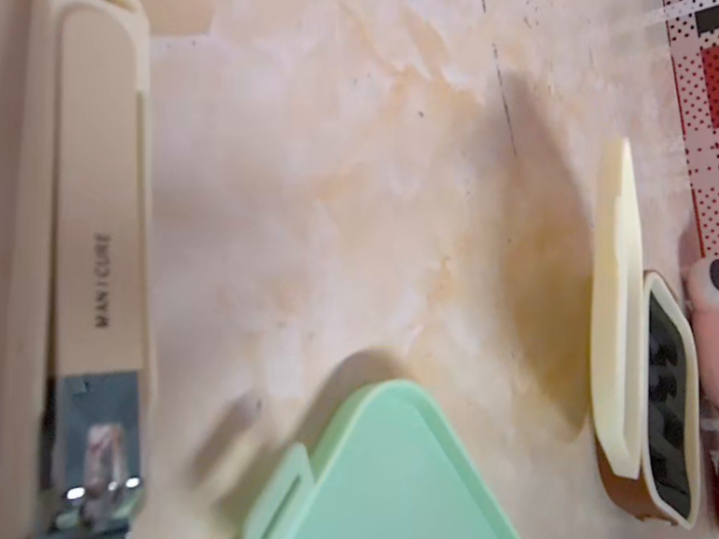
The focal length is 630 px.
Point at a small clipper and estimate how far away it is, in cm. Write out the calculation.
Pixel: (78, 293)
Edges: (12, 254), (147, 263)
Apparent size = √((147 - 12)² + (263 - 254)²) = 135 px
Actual size ≈ 2.0 cm
Distance from the camera = focal length · actual size / apparent size = 630 · 2.0 / 135 = 9.3 cm
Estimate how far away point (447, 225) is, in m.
0.197
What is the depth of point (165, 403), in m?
0.111
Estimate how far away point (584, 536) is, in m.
0.257
